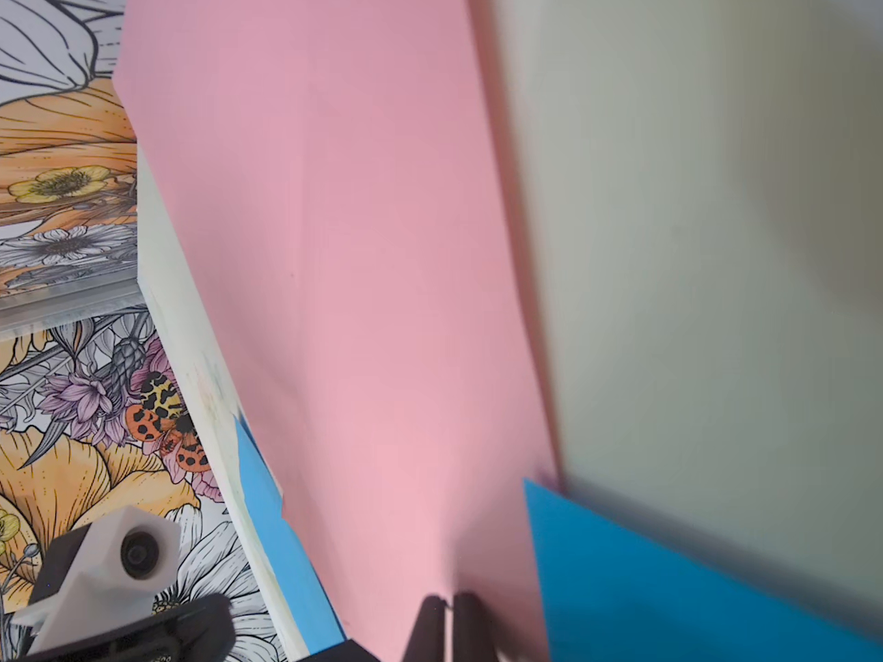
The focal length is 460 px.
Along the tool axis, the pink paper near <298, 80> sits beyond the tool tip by 2.9 centimeters.
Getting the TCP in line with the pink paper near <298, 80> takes 2.8 centimeters to the left and 9.1 centimeters up.
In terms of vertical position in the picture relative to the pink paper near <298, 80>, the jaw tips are further down.
